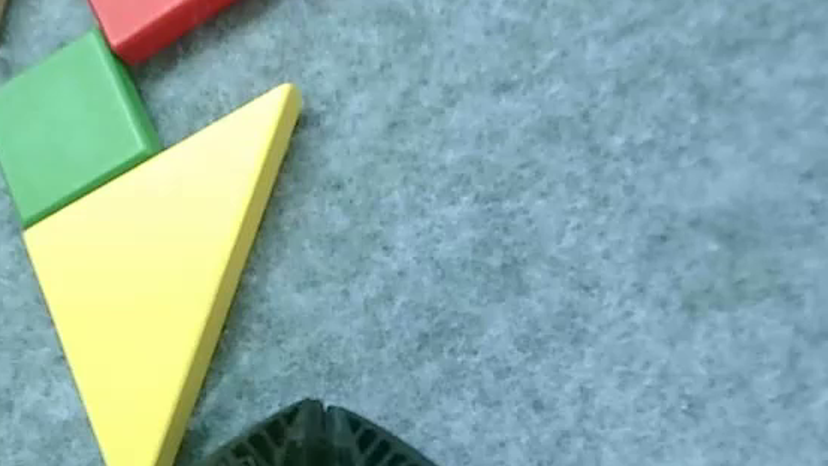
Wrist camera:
Prompt: Which way should the green square slide to get closer to the centre of the photo, left or right?
Response: right

Prompt: From which side should air be blown at the yellow triangle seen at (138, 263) to move it away from the photo's middle, left or right?
Response: right

